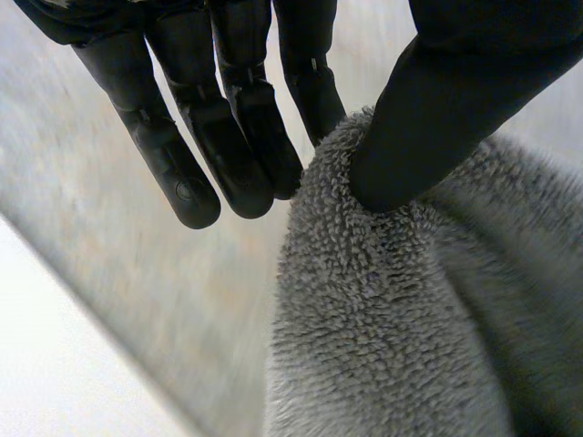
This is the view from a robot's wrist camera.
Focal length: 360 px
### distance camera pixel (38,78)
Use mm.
It's 625mm away.

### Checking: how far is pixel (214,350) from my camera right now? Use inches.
Pixel (214,350) sits about 21.6in away.

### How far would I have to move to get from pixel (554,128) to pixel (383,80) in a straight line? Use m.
They're about 0.257m apart.

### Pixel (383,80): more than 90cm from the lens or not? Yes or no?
no

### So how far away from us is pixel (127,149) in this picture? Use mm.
Depth: 592mm.

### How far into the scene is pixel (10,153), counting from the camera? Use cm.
Depth: 61.9cm.

